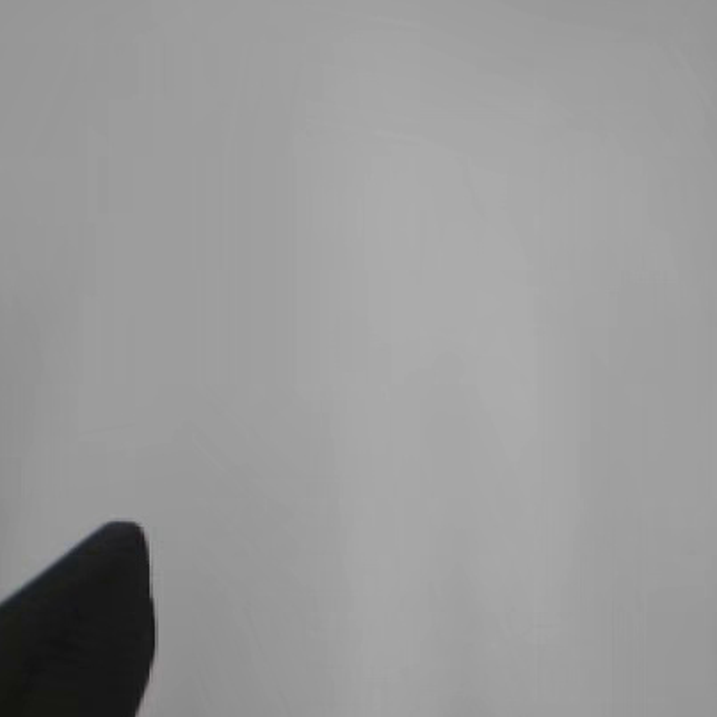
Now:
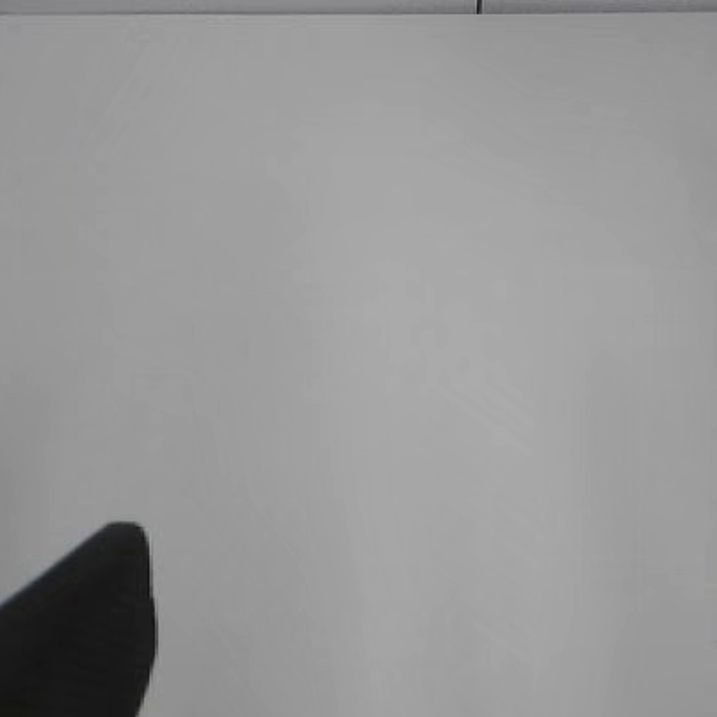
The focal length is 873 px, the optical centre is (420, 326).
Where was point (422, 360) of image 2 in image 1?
[423, 288]
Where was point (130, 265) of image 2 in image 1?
[115, 181]
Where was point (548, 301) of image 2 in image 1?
[556, 226]
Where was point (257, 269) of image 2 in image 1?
[249, 187]
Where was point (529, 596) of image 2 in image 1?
[530, 537]
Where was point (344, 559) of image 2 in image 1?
[341, 497]
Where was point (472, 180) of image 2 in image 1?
[478, 92]
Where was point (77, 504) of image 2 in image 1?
[65, 436]
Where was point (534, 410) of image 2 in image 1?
[539, 343]
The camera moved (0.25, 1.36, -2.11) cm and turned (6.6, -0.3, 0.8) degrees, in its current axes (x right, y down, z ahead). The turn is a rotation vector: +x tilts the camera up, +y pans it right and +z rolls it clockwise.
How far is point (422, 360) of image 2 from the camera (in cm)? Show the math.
Match in image 1: (423, 288)
Lens distortion: small
Without the rotation = (423, 288) rotated by (-6.6, 0.3, -0.8) degrees = (428, 389)
Parallax in y = 389 − 360 = 29 px
Pixels from centre = 389 − 326 = 63 px
Depth = (focal length × move down − pixels from centre × move ahead) ÷ parallax = (873 × 1.36 − 63 × (-2.11)) ÷ 29 = (1187.28 − (-132.93)) ÷ 29 = 1320.21 ÷ 29 = 45.5 cm
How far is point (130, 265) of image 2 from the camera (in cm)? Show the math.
Match in image 1: (115, 181)
Lens distortion: small
Without the rotation = (115, 181) rotated by (-6.6, 0.3, -0.8) degrees = (122, 287)
Parallax in y = 287 − 265 = 22 px
Pixels from centre = 287 − 326 = -39 px
Depth = (focal length × move down − pixels from centre × move ahead) ÷ parallax = (873 × 1.36 − (-39) × (-2.11)) ÷ 22 = (1187.28 − 82.29) ÷ 22 = 1104.99 ÷ 22 = 50.2 cm
